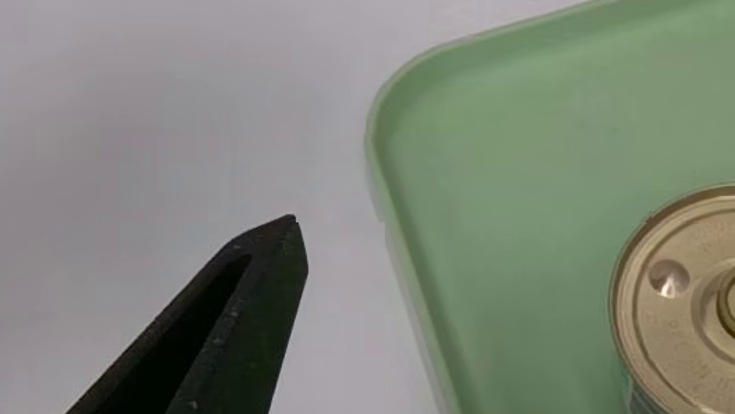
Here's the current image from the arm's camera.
* **pixel (730, 186) distance from viewpoint (inches):** 8.1
* **depth reading for pixel (375, 261) (inches):** 10.3
* **pixel (89, 325) camera distance (inches):** 10.7
* **distance camera to pixel (550, 160) (inches):** 10.4
* **pixel (700, 228)-pixel (106, 393) closer to camera:** pixel (106, 393)
* **distance pixel (89, 325) to pixel (730, 186) (inches):** 7.0
* **depth to pixel (6, 93) (inches):** 13.0
